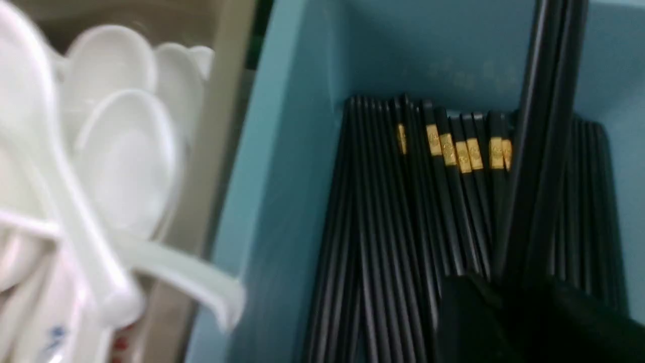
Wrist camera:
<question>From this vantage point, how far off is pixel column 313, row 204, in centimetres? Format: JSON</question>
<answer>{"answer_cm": 25.6}</answer>
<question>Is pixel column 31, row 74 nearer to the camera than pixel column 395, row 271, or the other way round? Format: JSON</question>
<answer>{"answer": "pixel column 31, row 74"}</answer>
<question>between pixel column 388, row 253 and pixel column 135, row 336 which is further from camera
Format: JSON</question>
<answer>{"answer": "pixel column 388, row 253"}</answer>
